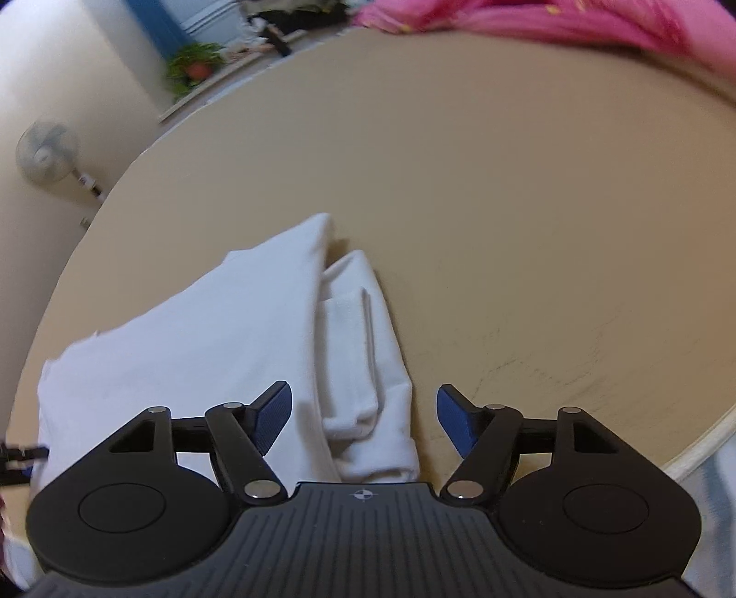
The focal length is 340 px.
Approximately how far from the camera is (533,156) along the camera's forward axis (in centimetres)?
26.9

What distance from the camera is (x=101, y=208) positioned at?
3.068 feet

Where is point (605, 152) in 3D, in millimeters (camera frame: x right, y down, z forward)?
(223, -145, 241)

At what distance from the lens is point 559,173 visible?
24.7cm

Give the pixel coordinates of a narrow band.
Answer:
(354, 350)

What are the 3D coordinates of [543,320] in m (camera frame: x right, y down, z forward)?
(0.103, 0.008, 0.185)

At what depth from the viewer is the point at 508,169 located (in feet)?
0.88

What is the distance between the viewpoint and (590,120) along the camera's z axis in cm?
27.5

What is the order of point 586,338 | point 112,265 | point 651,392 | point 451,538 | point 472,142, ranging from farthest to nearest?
1. point 112,265
2. point 472,142
3. point 586,338
4. point 651,392
5. point 451,538

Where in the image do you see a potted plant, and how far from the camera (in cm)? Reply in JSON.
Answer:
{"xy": [196, 65], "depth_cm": 159.5}

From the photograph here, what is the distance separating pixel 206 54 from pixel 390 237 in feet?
7.55

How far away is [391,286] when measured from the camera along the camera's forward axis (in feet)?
0.79

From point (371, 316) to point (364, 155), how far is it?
0.25 metres

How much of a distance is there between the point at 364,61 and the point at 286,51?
1.17 meters

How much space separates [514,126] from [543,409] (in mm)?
295

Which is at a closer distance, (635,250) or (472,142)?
(635,250)

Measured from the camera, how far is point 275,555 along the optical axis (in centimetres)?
4.1

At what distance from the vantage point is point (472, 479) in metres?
0.06

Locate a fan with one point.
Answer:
(46,152)

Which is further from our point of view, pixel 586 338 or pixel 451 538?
pixel 586 338
